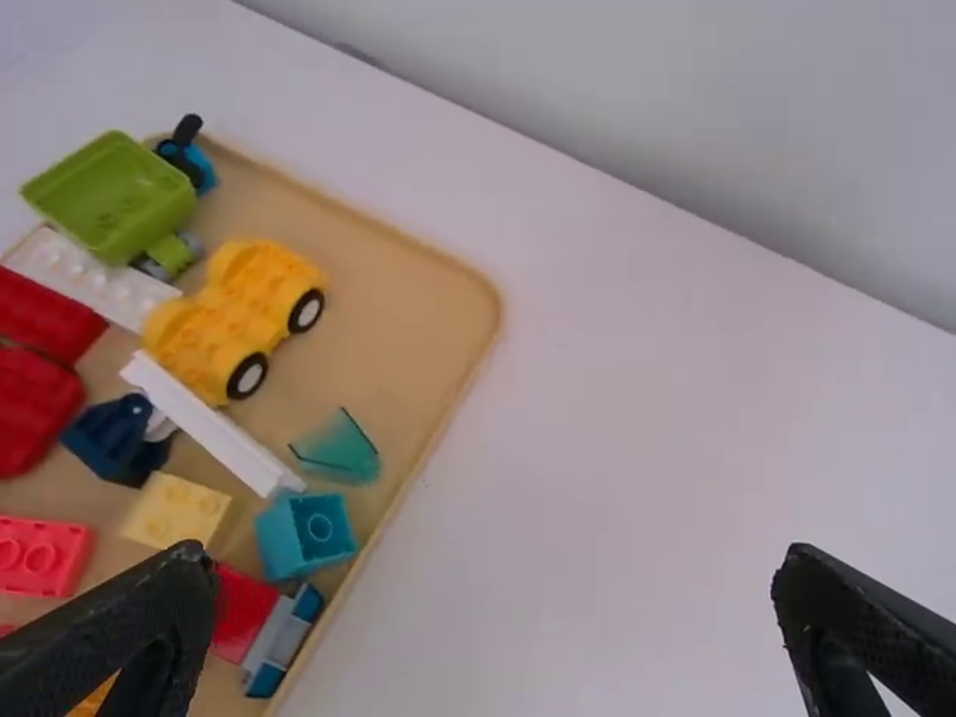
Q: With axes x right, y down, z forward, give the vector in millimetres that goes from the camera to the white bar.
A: (-127, 28, 264)
